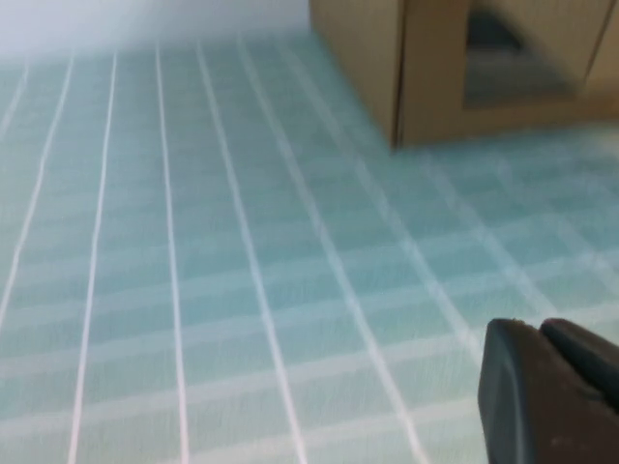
the spot at (45, 217) distance from lens: 0.39 meters
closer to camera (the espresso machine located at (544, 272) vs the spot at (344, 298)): Not found
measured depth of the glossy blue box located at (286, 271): Not found
closer to camera (the box located at (435, 68) vs the spot at (285, 50)): The box located at (435, 68)
